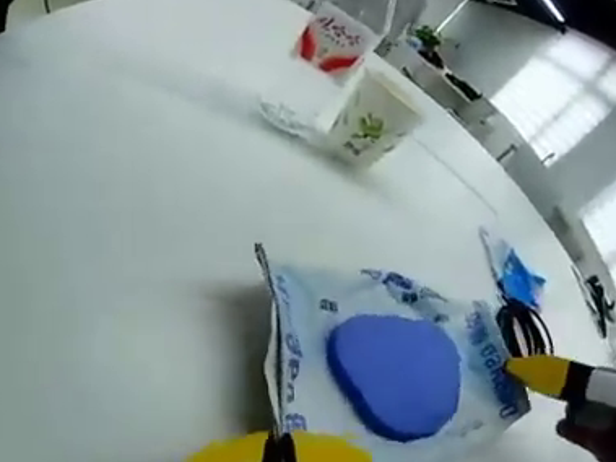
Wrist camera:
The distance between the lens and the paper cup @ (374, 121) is 11 inches.
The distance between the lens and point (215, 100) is 11 inches.
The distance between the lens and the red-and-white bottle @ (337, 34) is 9 inches.
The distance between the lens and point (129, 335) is 5 inches.
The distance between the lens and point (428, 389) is 7 inches.
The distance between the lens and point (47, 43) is 8 inches.
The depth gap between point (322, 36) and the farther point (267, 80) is 5 inches.
